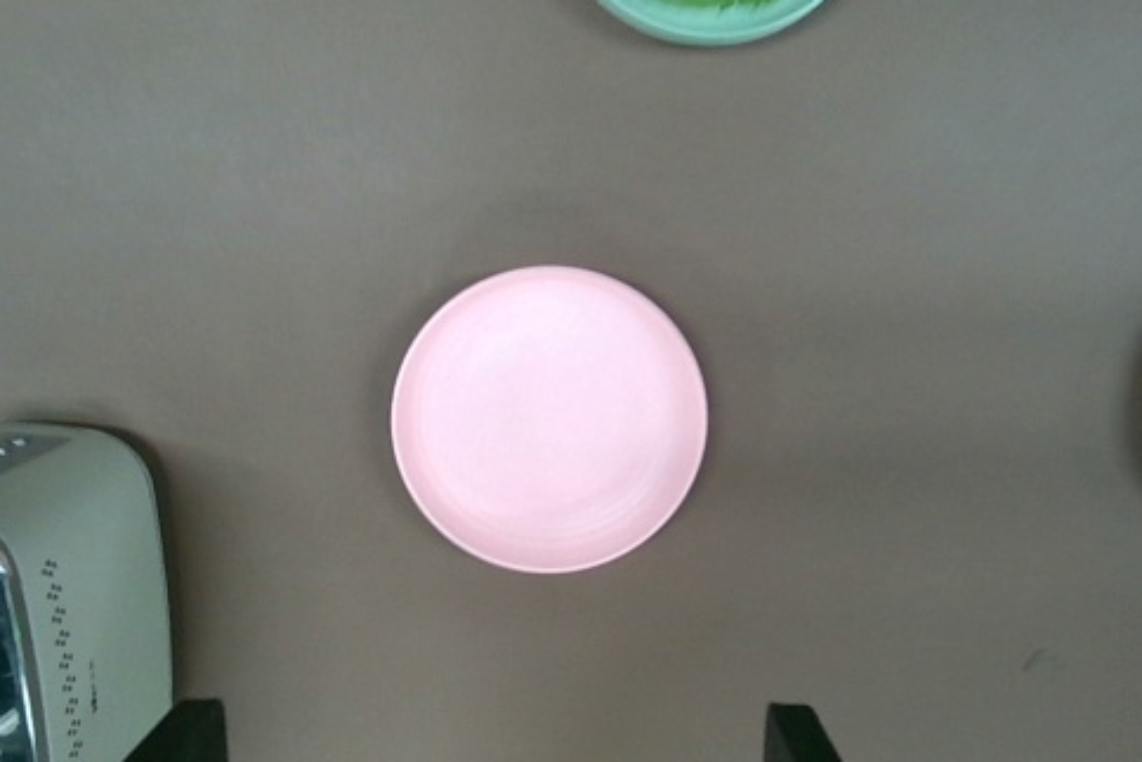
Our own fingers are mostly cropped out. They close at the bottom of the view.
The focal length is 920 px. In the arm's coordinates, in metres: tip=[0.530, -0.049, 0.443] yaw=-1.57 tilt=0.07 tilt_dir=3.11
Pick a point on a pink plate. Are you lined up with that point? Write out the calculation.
Pink plate: at (550, 418)
Spot straight below the gripper: (538, 401)
Gap right in the image ~ 0.008 m
Gap up in the image ~ -0.012 m
Image right, in the arm's axes = (cos(yaw), sin(yaw)) = (cos(-1.57), sin(-1.57)) = (0.001, -1.000)
Image up, in the arm's axes = (-sin(yaw), cos(yaw)) = (1.000, 0.001)
Move = gap right * image right + gap up * image up = 0.008 * (0.001, -1.000) + (-0.012) * (1.000, 0.001) = (-0.012, -0.008) m
Target = tip + move = (0.530, -0.049) + (-0.012, -0.008) = (0.518, -0.057) m
Length of the move = sqrt((-0.012)**2 + (-0.008)**2) = 0.014 m
Lined up (within 0.02 m)? 0.014 < 0.02, so yes
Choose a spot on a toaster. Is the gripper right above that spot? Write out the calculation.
Toaster: at (5, 590)
Spot straight below the gripper: (538, 401)
Gap right in the image ~ -0.267 m
Gap up in the image ~ -0.067 m
Image right, in the arm's axes = (cos(yaw), sin(yaw)) = (cos(-1.57), sin(-1.57)) = (0.001, -1.000)
Image up, in the arm's axes = (-sin(yaw), cos(yaw)) = (1.000, 0.001)
Move = gap right * image right + gap up * image up = -0.267 * (0.001, -1.000) + (-0.067) * (1.000, 0.001) = (-0.067, 0.267) m
Target = tip + move = (0.530, -0.049) + (-0.067, 0.267) = (0.463, 0.218) m
Length of the move = sqrt((-0.067)**2 + 0.267**2) = 0.275 m
Lined up (within 0.02 m)? 0.275 >= 0.02, so no
